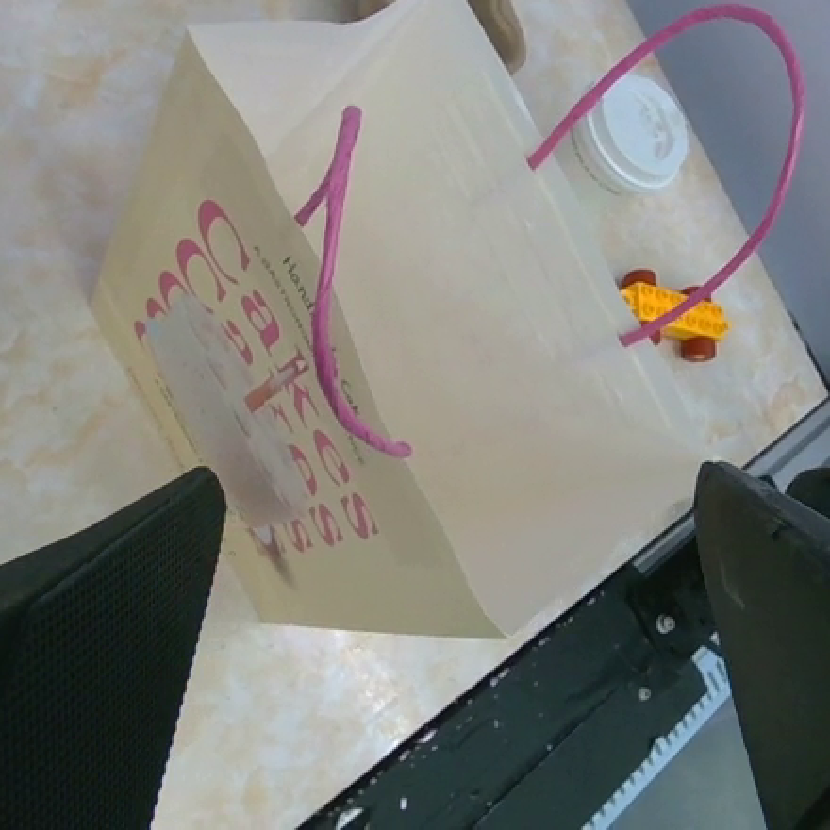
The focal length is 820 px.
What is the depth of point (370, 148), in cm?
31.3
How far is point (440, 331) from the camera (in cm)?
32.4
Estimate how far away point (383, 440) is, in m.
0.244
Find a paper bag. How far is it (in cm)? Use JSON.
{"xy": [431, 542], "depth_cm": 24.9}
